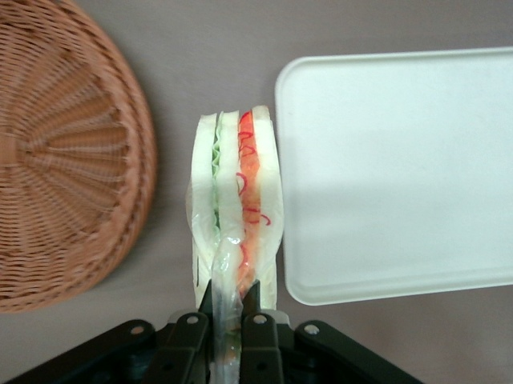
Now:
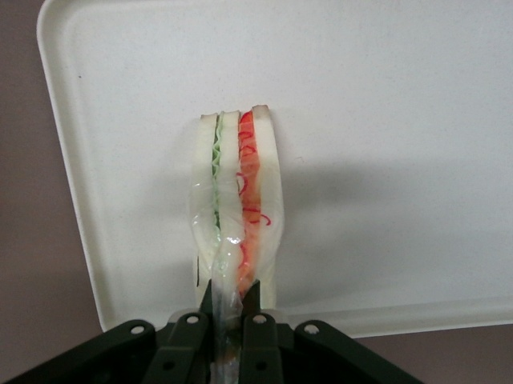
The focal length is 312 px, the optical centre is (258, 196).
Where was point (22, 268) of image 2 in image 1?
hidden
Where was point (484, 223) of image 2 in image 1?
out of view
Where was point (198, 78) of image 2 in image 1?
[364, 115]
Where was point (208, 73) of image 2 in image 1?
[371, 111]
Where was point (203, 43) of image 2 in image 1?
[370, 93]
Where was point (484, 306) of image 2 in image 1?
out of view
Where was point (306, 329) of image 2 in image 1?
on the gripper
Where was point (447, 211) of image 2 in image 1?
out of view
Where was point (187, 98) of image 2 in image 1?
[356, 127]
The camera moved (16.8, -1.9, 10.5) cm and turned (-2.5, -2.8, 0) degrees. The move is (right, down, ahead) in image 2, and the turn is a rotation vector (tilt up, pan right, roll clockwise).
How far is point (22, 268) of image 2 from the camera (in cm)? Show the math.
In image 1: hidden, so can't triangulate
Estimated depth: about 24.1 cm
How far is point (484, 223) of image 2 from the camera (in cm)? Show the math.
In image 1: out of view, so can't triangulate
Estimated depth: about 24.2 cm
